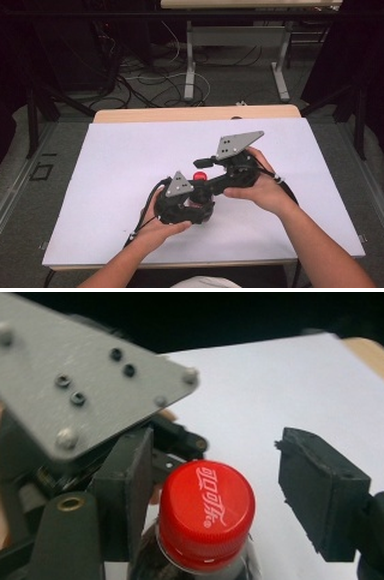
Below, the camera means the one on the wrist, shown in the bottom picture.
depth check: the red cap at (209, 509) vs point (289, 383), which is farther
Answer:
point (289, 383)
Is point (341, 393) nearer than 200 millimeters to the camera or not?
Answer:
nope
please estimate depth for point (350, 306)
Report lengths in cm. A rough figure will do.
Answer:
139 centimeters
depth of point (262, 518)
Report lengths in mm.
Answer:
312 millimeters
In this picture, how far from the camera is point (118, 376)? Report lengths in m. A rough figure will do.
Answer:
0.13 meters
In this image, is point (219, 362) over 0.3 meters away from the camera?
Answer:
yep
